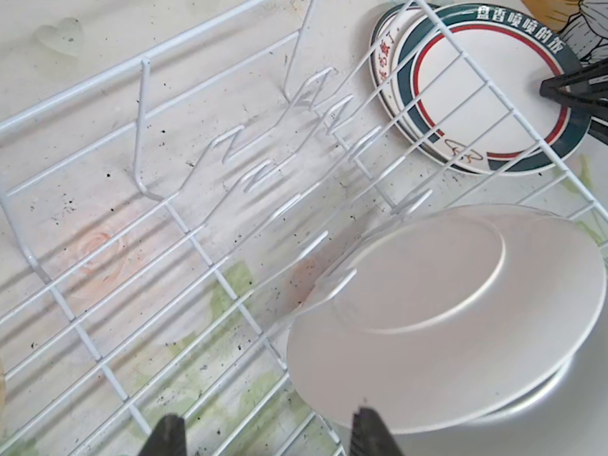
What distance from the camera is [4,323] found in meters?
0.268

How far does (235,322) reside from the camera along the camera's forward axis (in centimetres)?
33.1

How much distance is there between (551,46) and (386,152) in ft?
0.773

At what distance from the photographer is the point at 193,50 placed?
37.9cm

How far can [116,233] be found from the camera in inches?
12.37

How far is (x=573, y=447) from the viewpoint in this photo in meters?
0.228

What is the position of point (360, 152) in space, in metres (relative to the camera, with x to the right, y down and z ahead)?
(0.046, -0.062, 0.413)

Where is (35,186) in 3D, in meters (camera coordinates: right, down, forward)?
(-0.175, -0.026, 0.301)

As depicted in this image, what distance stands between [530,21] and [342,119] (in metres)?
0.259

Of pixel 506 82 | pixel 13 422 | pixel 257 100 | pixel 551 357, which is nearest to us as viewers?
pixel 551 357

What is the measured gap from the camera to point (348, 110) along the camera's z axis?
426 millimetres

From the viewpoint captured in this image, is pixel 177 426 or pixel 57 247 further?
pixel 57 247

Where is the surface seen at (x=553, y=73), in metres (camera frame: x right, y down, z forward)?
(0.252, -0.150, 0.499)

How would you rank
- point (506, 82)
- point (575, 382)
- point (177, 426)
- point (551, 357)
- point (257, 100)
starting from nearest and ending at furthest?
1. point (177, 426)
2. point (551, 357)
3. point (575, 382)
4. point (257, 100)
5. point (506, 82)

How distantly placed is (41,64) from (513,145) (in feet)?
1.355

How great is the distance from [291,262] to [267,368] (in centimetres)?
7.1

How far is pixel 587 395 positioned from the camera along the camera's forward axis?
0.785 feet

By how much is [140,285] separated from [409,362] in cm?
17.4

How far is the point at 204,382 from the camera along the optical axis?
1.024ft

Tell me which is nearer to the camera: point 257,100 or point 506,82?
point 257,100

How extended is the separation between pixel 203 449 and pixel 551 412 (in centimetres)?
18.9

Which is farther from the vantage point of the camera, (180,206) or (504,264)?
(180,206)

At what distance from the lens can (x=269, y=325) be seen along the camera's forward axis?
1.115ft
